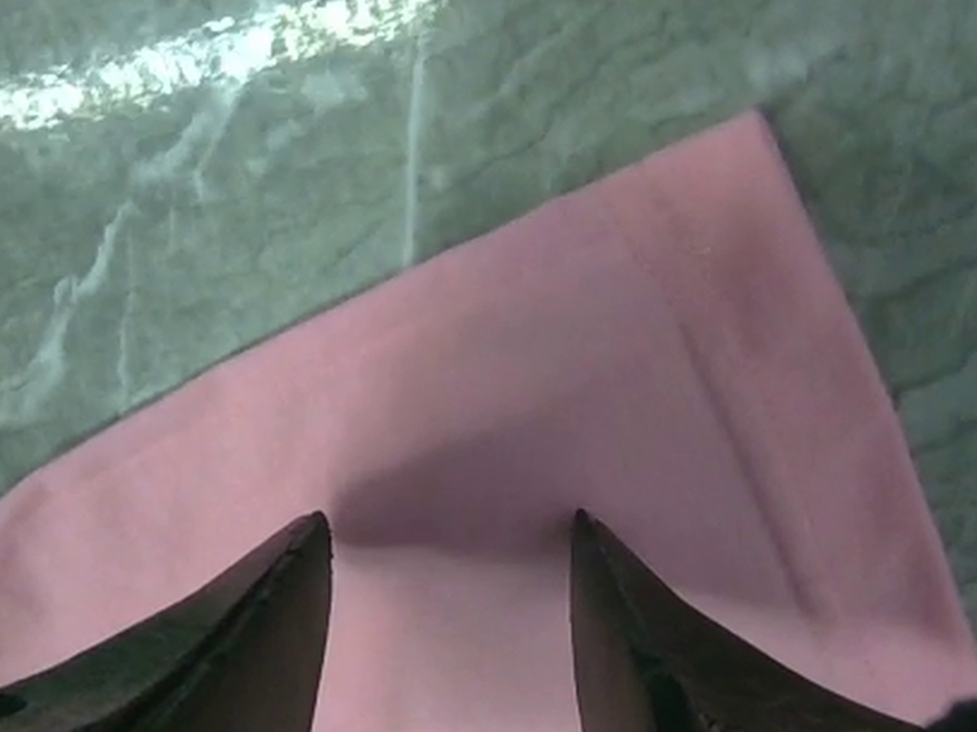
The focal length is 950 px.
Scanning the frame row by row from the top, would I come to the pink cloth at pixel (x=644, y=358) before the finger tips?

yes

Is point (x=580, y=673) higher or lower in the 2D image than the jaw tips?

lower

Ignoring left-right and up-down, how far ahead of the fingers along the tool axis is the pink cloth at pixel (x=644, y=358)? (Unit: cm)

1.4

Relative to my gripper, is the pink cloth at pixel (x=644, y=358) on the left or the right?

right

